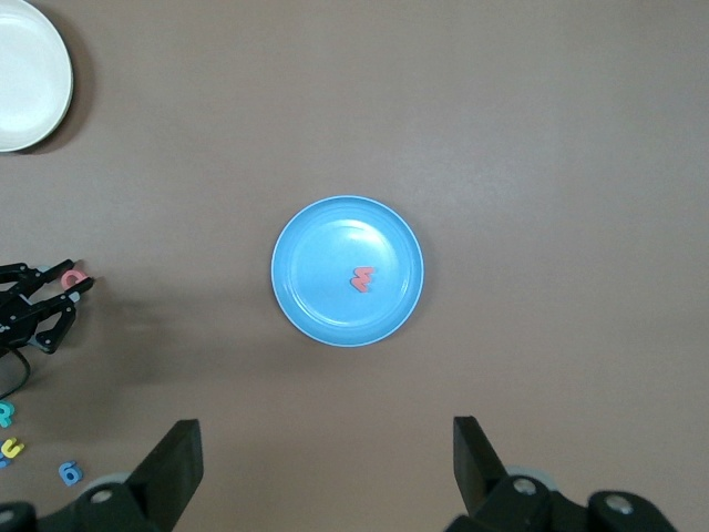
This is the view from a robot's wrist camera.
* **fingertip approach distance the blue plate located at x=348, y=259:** 0.411 meters
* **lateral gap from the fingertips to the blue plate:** right: 0.003 meters
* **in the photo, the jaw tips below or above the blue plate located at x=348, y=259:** below
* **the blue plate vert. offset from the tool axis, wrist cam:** up: 0.023 meters
